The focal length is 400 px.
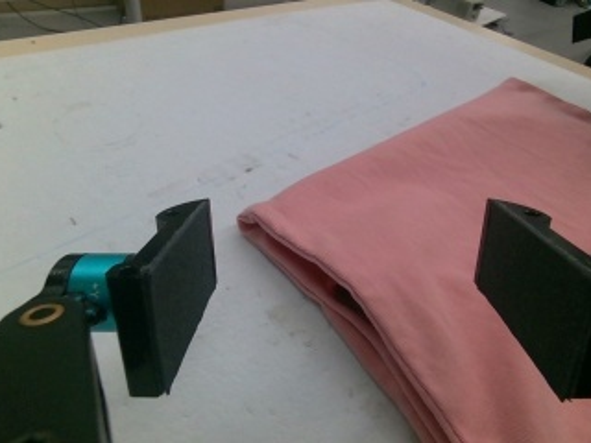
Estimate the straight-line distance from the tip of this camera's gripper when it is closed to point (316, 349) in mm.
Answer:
62

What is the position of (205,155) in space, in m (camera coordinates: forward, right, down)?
(0.243, -0.054, -0.039)

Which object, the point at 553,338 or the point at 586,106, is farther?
the point at 586,106

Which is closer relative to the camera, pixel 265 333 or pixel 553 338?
pixel 553 338

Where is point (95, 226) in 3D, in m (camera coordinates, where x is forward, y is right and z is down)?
(0.190, -0.094, 0.002)

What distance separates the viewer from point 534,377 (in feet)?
0.477

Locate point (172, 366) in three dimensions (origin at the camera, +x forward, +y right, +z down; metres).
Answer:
(0.079, -0.024, 0.029)

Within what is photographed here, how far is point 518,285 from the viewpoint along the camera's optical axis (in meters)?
0.088

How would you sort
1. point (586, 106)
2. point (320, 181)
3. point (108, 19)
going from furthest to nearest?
point (108, 19), point (586, 106), point (320, 181)

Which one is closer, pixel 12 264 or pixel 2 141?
pixel 12 264

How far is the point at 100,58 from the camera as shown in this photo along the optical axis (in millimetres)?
322

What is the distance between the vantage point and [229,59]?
360 mm

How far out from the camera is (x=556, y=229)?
220 mm

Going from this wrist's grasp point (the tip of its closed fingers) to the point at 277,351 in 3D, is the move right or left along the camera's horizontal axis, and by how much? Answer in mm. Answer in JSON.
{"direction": "left", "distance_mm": 21}

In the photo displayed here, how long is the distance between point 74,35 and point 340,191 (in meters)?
0.313

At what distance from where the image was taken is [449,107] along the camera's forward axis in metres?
0.345

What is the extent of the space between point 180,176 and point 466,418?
0.586 feet

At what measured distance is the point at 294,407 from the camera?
5.45 inches

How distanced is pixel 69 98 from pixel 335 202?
196 mm

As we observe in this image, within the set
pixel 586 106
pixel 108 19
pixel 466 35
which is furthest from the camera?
pixel 108 19

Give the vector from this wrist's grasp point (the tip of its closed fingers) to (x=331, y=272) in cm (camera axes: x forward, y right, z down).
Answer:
(5.4, 0.1, 1.5)

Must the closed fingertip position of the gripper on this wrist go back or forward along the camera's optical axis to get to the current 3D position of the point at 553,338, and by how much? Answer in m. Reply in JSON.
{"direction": "back", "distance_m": 0.035}

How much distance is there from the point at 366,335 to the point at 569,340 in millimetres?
92

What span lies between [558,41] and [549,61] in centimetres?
289.3

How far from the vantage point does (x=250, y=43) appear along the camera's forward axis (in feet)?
1.302

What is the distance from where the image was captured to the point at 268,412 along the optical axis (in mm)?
137

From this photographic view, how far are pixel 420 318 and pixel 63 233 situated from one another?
0.526 ft
